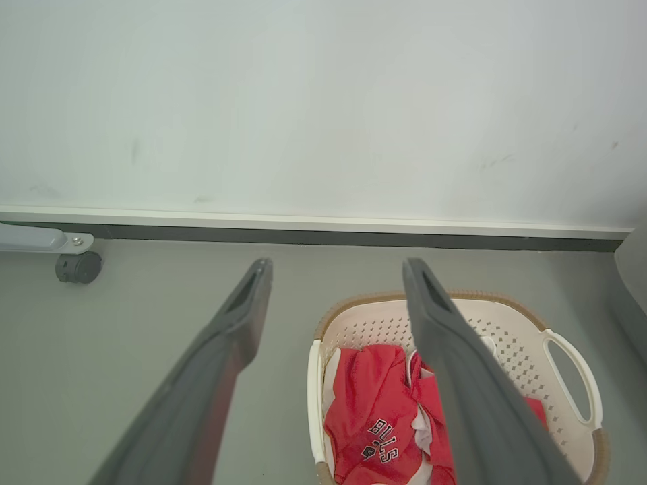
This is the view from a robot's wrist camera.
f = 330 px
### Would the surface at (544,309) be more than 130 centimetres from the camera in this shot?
Nope.

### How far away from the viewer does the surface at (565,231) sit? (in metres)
0.629

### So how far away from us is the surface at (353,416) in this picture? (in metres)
0.384

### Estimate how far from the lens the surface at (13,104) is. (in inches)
17.5

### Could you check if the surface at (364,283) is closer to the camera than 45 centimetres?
Nope.

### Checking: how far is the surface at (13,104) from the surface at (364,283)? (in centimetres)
58.4

